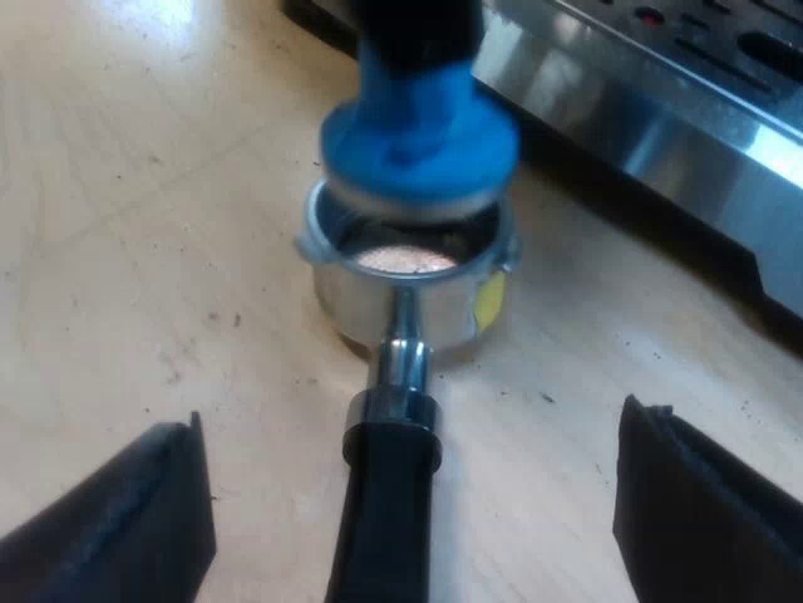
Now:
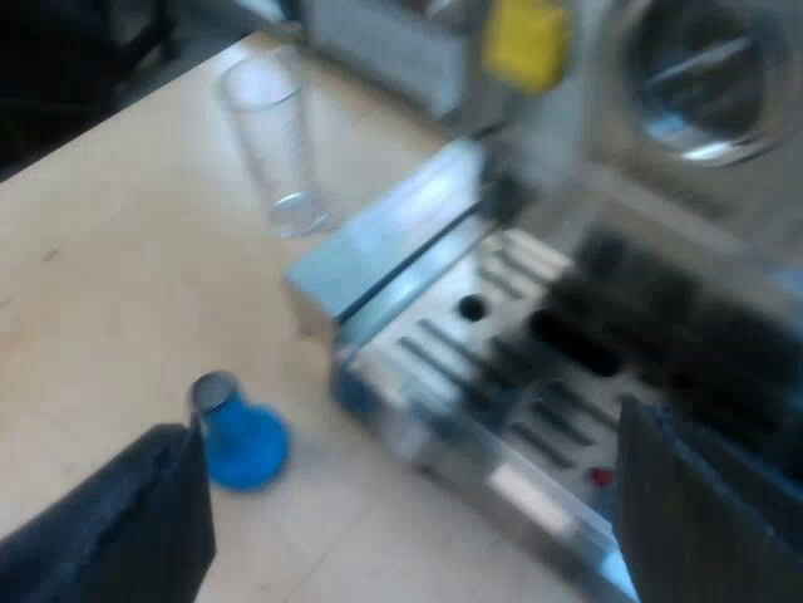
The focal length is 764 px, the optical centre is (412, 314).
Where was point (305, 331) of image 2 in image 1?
out of view
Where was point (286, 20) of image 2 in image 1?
out of view
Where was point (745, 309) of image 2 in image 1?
out of view
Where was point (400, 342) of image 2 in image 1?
out of view
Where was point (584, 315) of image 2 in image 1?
out of view
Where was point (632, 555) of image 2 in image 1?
on the gripper
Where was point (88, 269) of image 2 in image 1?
out of view
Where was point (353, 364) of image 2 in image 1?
out of view
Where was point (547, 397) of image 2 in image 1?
out of view
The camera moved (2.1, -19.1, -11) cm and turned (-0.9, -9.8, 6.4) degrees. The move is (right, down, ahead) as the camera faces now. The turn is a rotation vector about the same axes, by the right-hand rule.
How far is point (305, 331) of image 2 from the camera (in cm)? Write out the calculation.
In image 1: out of view, so can't triangulate
Depth by eye ≈ 49.1 cm
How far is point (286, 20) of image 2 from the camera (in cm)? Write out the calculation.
In image 1: out of view, so can't triangulate
Depth by eye ≈ 66.0 cm
